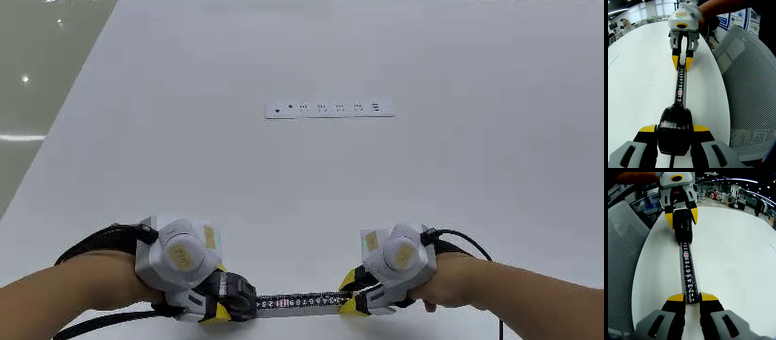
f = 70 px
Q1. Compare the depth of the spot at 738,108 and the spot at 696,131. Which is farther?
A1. The spot at 738,108 is further.

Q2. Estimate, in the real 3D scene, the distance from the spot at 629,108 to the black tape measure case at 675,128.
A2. approx 171 mm

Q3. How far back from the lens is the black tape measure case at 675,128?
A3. It's 72 mm away.

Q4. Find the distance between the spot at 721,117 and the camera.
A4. 173 mm from the camera.

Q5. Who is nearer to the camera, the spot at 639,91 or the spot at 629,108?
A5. Looks like the spot at 629,108.

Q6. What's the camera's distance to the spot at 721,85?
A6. About 232 mm.

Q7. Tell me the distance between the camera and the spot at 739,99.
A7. Estimated at 200 mm.

